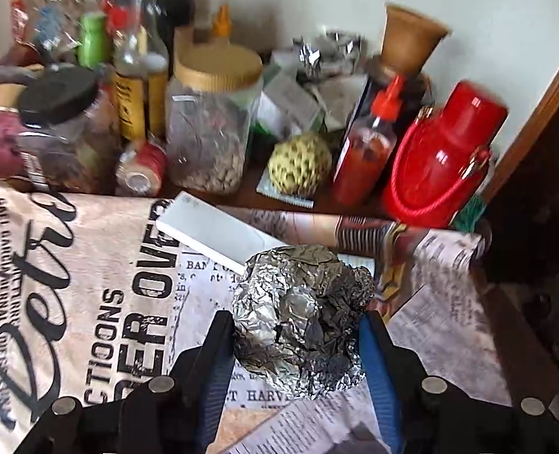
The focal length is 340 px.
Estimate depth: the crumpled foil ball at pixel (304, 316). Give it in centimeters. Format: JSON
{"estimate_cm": 10.1}

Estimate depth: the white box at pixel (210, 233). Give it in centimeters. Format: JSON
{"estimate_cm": 33.7}

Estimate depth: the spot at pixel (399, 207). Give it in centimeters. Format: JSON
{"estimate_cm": 37.0}

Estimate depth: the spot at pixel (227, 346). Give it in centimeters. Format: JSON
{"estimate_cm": 10.2}

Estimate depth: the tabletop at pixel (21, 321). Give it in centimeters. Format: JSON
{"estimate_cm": 25.2}

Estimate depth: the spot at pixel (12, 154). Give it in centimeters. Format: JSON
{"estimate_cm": 31.6}

